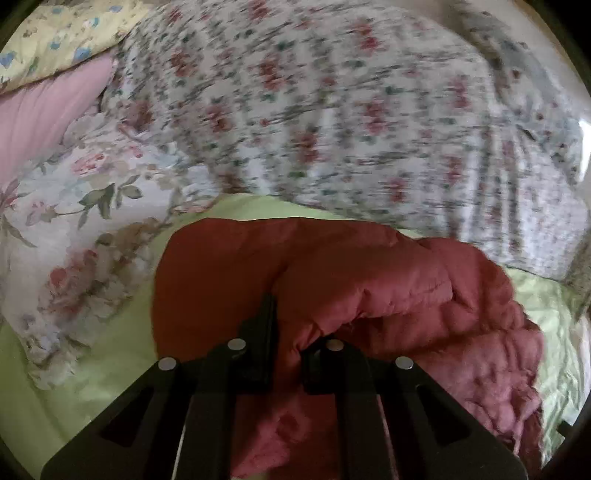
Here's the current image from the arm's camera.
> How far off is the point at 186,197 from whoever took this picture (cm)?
32 cm, roughly.
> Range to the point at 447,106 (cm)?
It's about 20 cm away.
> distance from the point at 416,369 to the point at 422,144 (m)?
My estimate is 0.30 m.
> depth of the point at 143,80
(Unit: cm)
About 24 cm from the camera.
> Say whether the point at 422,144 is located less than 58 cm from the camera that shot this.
yes
